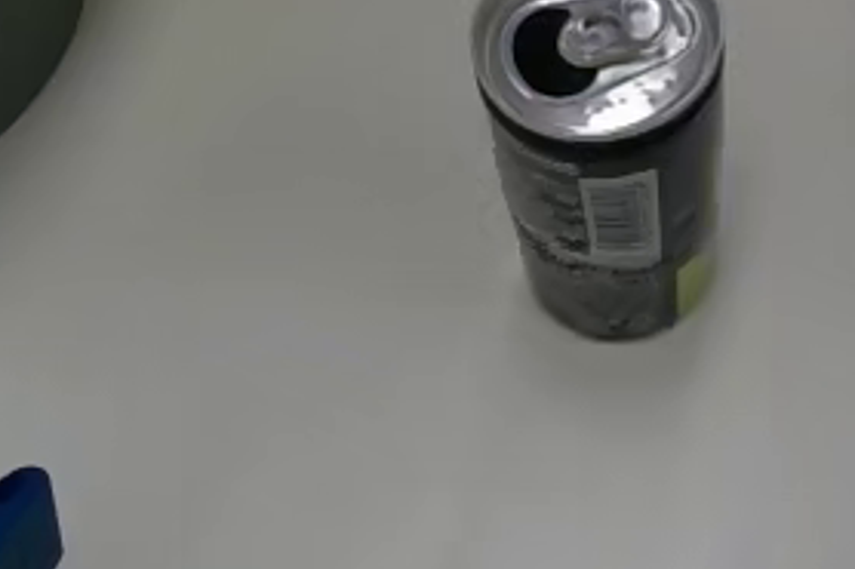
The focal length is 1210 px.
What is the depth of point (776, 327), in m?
0.322
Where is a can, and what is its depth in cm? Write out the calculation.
Location: (604, 96)
Edges: (493, 138), (721, 138)
Size in pixels = 721 - 493 = 228 px
True size: about 5.0 cm
Distance = focal length * true size / size in pixels = 1210 * 5.0 / 228 = 26.5 cm
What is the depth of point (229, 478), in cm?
31.9
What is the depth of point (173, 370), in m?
0.337
